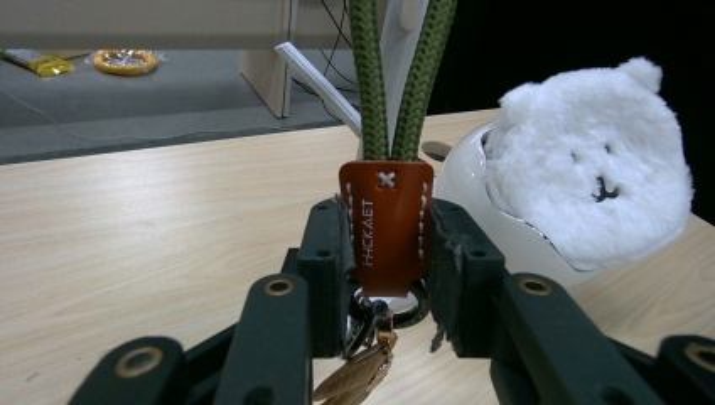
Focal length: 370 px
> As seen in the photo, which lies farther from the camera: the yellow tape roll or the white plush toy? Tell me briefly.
the yellow tape roll
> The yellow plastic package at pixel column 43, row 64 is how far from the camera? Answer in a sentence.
The depth is 156.0 cm.
